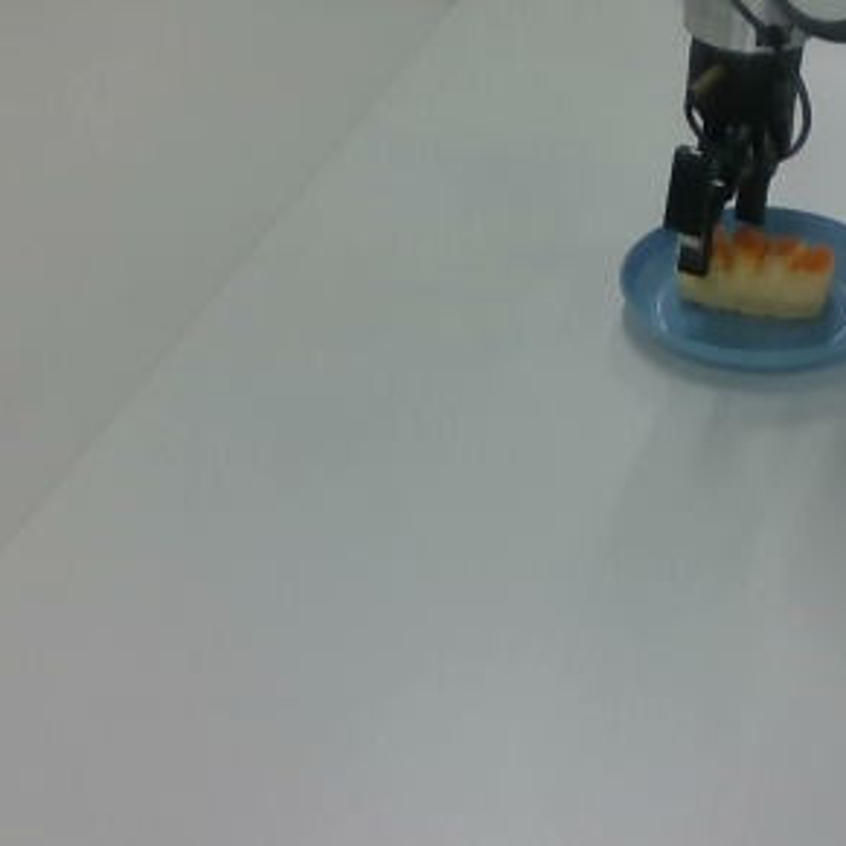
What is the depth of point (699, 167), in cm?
117.5
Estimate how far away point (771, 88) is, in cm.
116.8
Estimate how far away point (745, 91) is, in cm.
116.7
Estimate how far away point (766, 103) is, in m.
1.174
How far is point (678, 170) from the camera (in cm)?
118.4
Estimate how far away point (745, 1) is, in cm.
112.6
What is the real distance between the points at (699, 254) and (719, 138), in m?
0.083
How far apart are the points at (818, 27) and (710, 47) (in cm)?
15.7
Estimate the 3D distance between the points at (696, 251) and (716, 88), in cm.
11.5
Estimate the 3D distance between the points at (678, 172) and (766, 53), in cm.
9.7
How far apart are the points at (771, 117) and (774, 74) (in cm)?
3.2
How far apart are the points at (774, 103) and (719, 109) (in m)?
0.036
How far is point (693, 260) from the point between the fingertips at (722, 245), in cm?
5.9
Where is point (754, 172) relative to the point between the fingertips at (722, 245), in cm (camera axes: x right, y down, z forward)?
2.5, -5.3, 0.8
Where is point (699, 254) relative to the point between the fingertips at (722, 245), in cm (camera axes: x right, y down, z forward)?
-2.5, 1.1, -5.5
